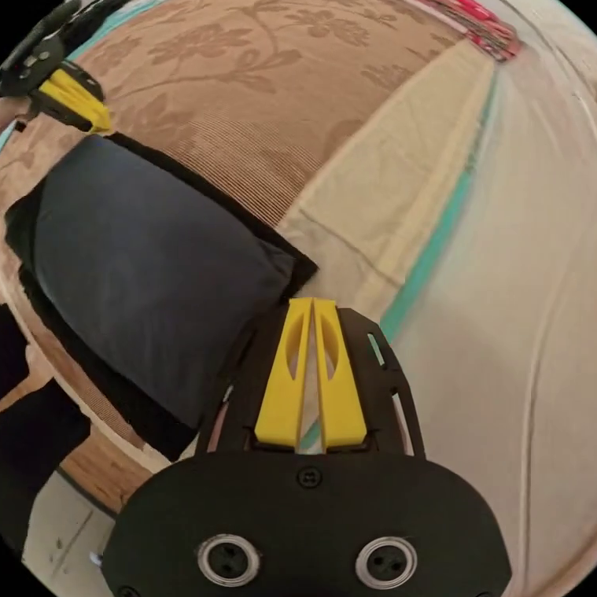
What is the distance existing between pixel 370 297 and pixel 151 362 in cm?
22.5

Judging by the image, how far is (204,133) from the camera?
20.9 centimetres

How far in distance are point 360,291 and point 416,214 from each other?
0.394 ft

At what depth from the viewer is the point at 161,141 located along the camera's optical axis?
0.673 ft

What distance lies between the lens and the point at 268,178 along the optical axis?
215mm

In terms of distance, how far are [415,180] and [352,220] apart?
0.110 m

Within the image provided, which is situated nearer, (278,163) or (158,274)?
(158,274)

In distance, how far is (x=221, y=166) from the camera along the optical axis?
8.25 inches

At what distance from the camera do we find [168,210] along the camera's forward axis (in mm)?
171

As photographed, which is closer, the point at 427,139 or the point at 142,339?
the point at 142,339

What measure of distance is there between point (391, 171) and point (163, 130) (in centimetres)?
29.3

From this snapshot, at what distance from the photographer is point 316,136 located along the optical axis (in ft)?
0.721

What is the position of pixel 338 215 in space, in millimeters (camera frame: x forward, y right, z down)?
(221, 42, -88)

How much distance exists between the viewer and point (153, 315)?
0.169 m

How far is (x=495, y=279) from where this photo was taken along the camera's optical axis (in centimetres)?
23.2

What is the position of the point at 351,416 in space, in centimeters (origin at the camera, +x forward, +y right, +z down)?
(6.3, 1.7, 3.7)

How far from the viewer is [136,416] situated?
182 millimetres

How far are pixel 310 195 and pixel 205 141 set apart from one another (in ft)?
0.472

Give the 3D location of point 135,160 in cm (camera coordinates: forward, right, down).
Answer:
(18.0, -18.4, -15.6)

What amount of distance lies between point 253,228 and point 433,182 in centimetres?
23.7

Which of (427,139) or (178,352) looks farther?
(427,139)
